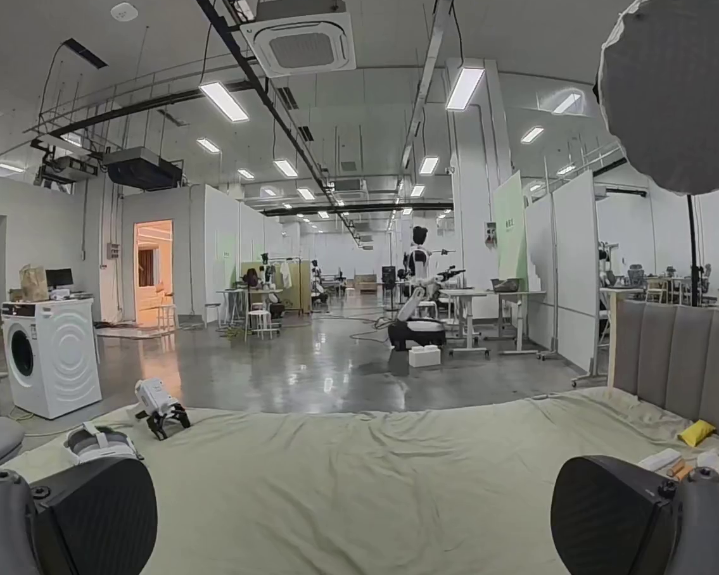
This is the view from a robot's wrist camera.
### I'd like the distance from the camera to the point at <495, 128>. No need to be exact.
6.1m

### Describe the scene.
A bed with a pale, wrinkled cover fills the foreground of a large indoor workspace with a shiny grey floor. A white front-loading washing machine stands on the left, and robots, tables and stools are spread out further back. Bright rectangular lights hang from the high ceiling, and an orange-lit doorway is on the left.

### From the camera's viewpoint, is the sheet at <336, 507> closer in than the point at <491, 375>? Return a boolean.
True

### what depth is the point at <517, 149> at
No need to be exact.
7.6m

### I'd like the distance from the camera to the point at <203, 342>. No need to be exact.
5.4m

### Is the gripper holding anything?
No, nothing visible

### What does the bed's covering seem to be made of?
Wrinkled fabric

